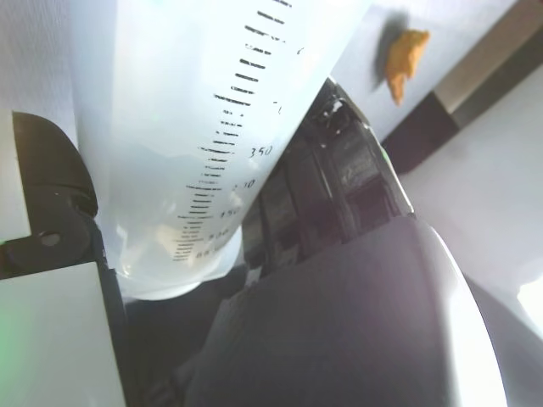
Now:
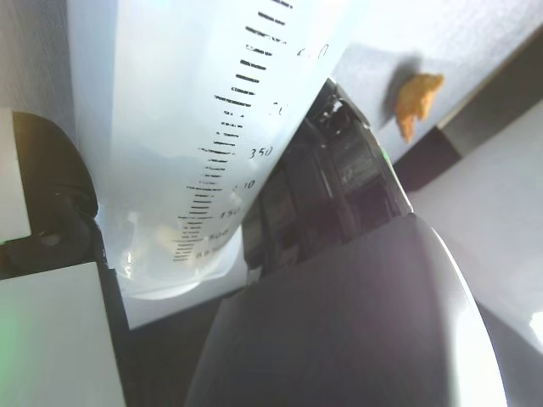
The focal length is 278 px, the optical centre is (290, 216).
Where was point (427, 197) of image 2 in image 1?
[423, 175]
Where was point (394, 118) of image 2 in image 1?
[385, 80]
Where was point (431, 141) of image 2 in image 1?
[423, 113]
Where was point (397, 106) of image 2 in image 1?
[387, 66]
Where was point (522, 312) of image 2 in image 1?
[510, 286]
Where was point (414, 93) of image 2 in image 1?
[402, 50]
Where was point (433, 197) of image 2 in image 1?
[426, 175]
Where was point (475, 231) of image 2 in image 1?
[466, 207]
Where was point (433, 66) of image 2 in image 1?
[421, 27]
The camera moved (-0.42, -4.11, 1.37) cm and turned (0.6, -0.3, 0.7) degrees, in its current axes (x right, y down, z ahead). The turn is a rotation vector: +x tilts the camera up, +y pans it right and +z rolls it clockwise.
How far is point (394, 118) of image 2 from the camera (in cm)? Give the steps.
In image 1: (385, 80)
Lens distortion: small
With the camera's turn undone = (385, 80) rotated by (-0.6, 0.3, -0.7) degrees = (384, 82)
Shift in y = 82 - 118 = -36 px
Pixels from centre = 82 - 216 = -134 px
Depth = (focal length * move down - pixels from centre * move ahead) / shift = (278 * (-4.11) - (-134) * 1.37) / (-36) = (-1142.58 - (-183.58)) / (-36) = -959 / (-36) = 26.6 cm
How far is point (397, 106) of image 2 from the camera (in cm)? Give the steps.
In image 1: (387, 66)
Lens distortion: small
With the camera's turn undone = (387, 66) rotated by (-0.6, 0.3, -0.7) degrees = (386, 68)
Shift in y = 68 - 106 = -38 px
Pixels from centre = 68 - 216 = -148 px
Depth = (focal length * move down - pixels from centre * move ahead) / shift = (278 * (-4.11) - (-148) * 1.37) / (-38) = (-1142.58 - (-202.76)) / (-38) = -939.82 / (-38) = 24.7 cm
